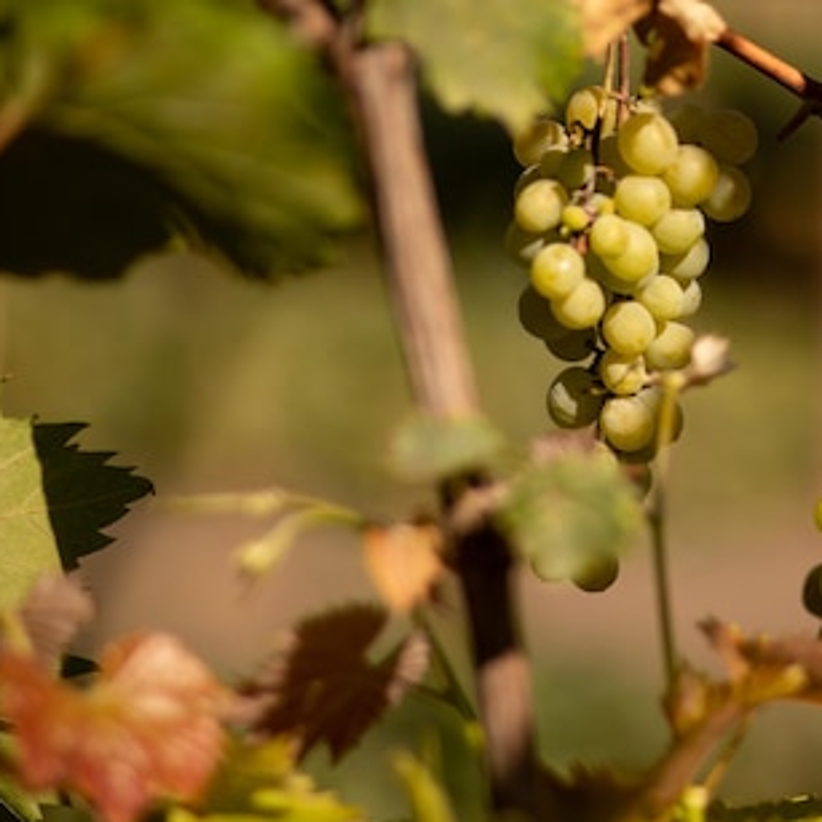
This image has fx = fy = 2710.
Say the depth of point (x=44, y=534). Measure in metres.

Roughly 0.67 metres from the viewpoint.

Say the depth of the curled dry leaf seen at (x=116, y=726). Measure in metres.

Roughly 0.51 metres from the viewpoint.

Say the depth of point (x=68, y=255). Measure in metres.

Roughly 0.56 metres from the viewpoint.

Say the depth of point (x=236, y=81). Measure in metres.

Roughly 0.51 metres from the viewpoint.

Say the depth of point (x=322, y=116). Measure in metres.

Roughly 0.52 metres from the viewpoint.

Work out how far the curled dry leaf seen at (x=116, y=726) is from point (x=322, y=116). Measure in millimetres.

123 millimetres

